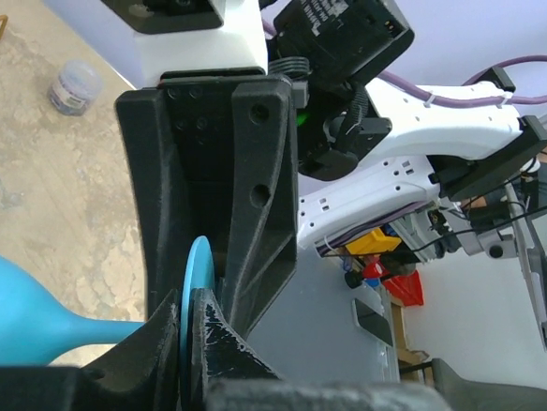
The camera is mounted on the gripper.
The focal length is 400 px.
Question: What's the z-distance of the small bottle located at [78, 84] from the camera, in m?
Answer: Approx. 0.55 metres.

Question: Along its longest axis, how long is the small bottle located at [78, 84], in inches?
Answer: Approx. 3 inches.

